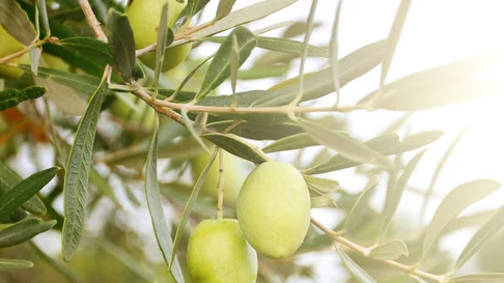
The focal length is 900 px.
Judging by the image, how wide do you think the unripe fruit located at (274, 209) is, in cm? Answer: ~1.9 centimeters
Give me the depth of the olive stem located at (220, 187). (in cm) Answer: ~26.6 centimeters
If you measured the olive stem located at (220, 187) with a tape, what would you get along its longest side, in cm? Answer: ~2.1 centimeters
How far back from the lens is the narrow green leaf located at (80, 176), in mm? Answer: ~240 millimeters
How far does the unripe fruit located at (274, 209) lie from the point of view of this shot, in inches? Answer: ~9.2 inches
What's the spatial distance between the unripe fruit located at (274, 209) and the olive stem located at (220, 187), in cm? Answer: ~3.7 centimeters
